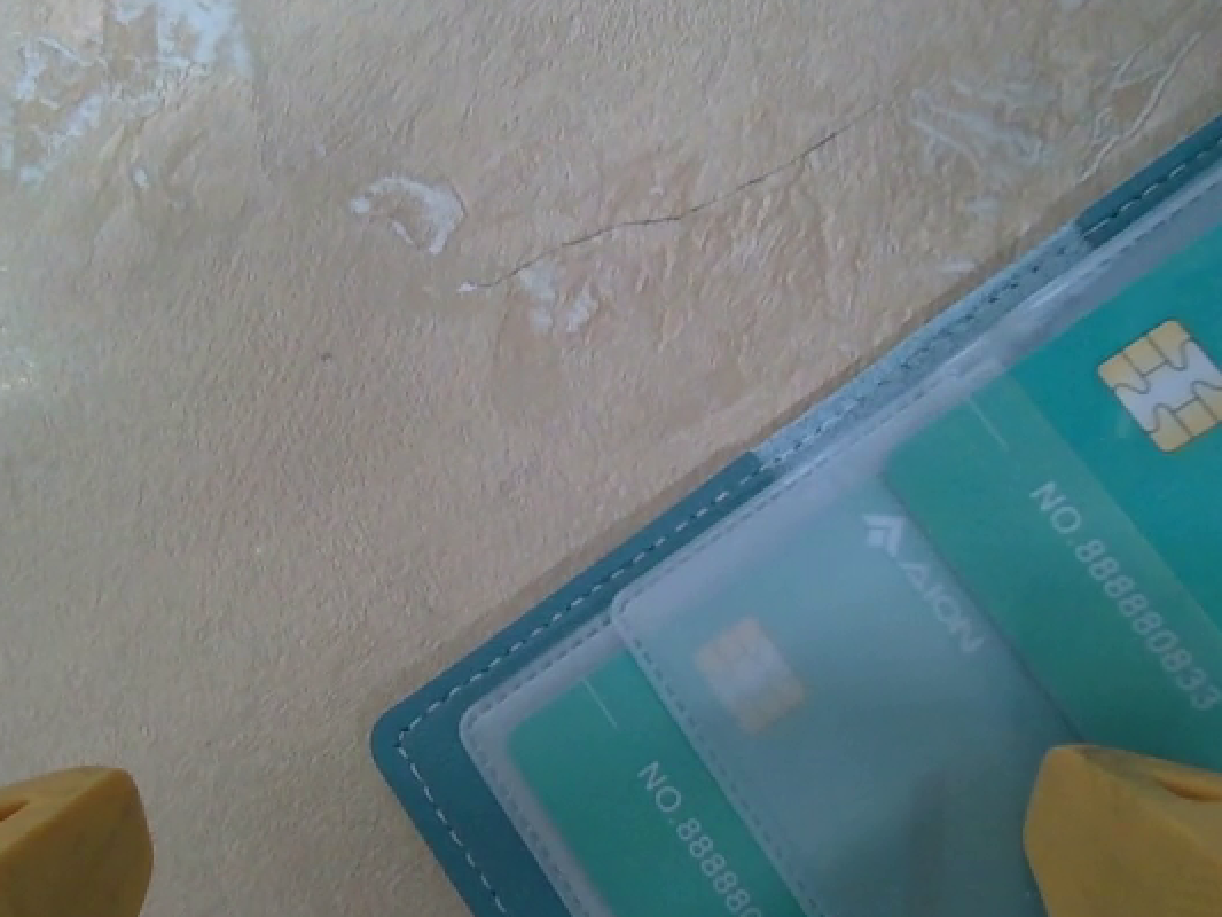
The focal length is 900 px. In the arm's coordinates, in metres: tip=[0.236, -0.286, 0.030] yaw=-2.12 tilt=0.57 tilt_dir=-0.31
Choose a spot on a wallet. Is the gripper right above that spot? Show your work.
Wallet: at (721, 789)
Spot straight below the gripper: (593, 768)
Gap right in the picture ~ 0.015 m
Gap up in the picture ~ -0.002 m
Picture right, in the arm's axes = (cos(yaw), sin(yaw)) = (cos(-2.12), sin(-2.12)) = (-0.522, -0.853)
Picture up, in the arm's axes = (-sin(yaw), cos(yaw)) = (0.853, -0.522)
Move = gap right * picture right + gap up * picture up = 0.015 * (-0.522, -0.853) + (-0.002) * (0.853, -0.522) = (-0.010, -0.012) m
Goal = tip + move = (0.236, -0.286) + (-0.010, -0.012) = (0.226, -0.298) m
Length of the move = sqrt((-0.010)**2 + (-0.012)**2) = 0.016 m
Lined up (within 0.02 m)? 0.016 < 0.02, so yes
